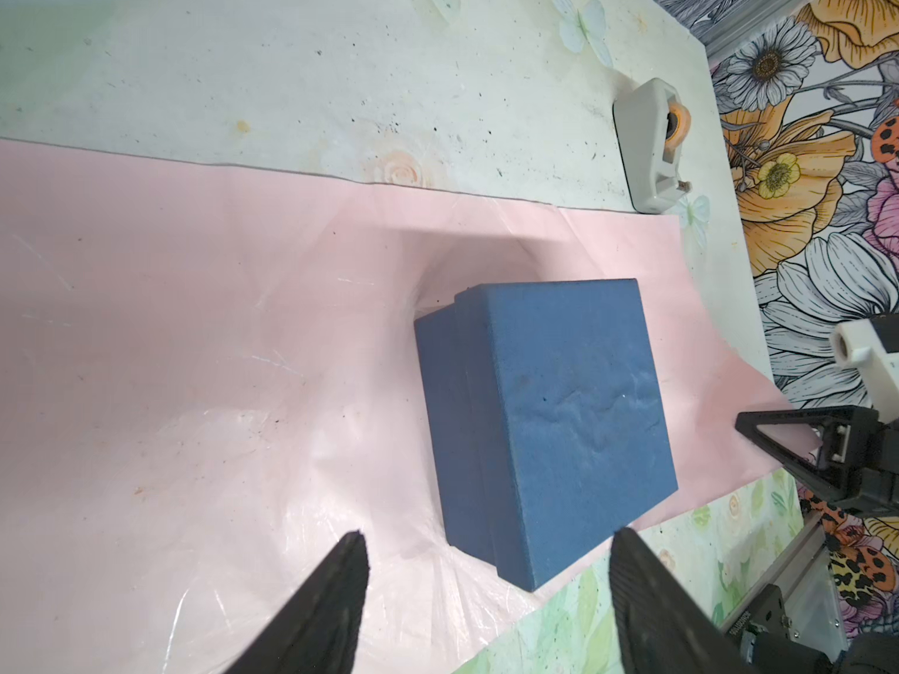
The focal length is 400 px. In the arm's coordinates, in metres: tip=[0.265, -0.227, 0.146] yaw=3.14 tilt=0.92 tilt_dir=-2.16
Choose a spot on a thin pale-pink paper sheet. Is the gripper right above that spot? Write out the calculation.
Thin pale-pink paper sheet: at (186, 417)
Where the gripper would land: (328, 498)
Error right in the picture ~ -0.062 m
Error up in the picture ~ 0.036 m
Picture right, in the arm's axes = (cos(yaw), sin(yaw)) = (cos(3.14), sin(3.14)) = (-1.000, 0.002)
Picture up, in the arm's axes = (-sin(yaw), cos(yaw)) = (-0.002, -1.000)
Move = error right * picture right + error up * picture up = -0.062 * (-1.000, 0.002) + 0.036 * (-0.002, -1.000) = (0.062, -0.036) m
Target = tip + move = (0.265, -0.227) + (0.062, -0.036) = (0.327, -0.263) m
Length of the move = sqrt(0.062**2 + (-0.036)**2) = 0.072 m
Lined up (within 0.02 m)? 0.072 >= 0.02, so no
